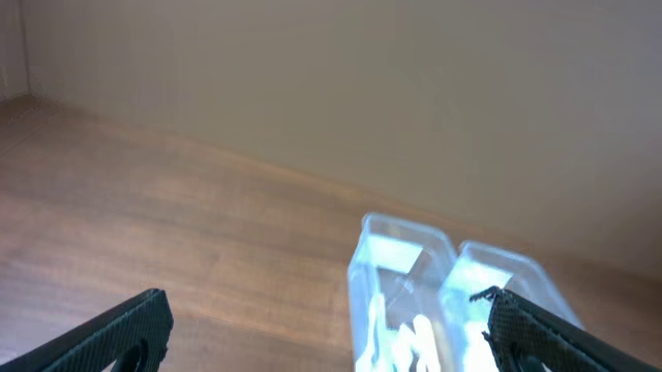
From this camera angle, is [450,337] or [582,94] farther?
[582,94]

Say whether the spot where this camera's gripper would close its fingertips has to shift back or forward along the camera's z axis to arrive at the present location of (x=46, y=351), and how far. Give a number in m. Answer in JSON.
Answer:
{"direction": "back", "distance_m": 0.035}

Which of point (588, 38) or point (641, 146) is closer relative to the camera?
point (588, 38)

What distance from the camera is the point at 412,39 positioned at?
0.560 meters

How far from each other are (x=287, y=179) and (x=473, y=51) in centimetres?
40.4

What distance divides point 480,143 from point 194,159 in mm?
547

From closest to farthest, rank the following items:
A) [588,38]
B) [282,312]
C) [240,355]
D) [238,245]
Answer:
[240,355], [282,312], [238,245], [588,38]

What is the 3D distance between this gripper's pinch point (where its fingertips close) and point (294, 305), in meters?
0.351

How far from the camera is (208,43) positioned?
1.898ft

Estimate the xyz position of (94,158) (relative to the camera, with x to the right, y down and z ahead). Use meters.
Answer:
(-0.380, -0.046, 0.534)

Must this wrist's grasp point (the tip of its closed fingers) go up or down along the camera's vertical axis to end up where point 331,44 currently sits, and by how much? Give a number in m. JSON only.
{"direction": "up", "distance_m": 0.276}

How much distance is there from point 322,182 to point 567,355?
2.086ft

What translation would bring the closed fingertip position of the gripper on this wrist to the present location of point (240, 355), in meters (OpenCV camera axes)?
(-0.095, 0.144, 0.255)

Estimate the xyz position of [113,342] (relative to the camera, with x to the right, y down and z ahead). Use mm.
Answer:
(-47, 34, 72)

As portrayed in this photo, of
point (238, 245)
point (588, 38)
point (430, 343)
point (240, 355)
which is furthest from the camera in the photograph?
point (588, 38)

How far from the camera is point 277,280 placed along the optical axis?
449 millimetres

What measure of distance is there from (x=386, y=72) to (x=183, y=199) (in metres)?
0.402

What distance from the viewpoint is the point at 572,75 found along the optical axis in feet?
1.905

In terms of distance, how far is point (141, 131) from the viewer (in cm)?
64.3

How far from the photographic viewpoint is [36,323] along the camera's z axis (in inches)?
12.39

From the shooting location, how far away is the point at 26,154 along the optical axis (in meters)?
0.495

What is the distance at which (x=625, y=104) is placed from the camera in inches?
23.80

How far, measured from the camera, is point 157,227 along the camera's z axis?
1.503ft

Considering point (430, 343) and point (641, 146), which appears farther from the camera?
point (641, 146)

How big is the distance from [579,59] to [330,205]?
1.637ft

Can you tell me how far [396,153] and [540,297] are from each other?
1.134 ft

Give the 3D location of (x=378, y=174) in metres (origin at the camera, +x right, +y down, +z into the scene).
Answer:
(0.097, -0.027, 0.705)
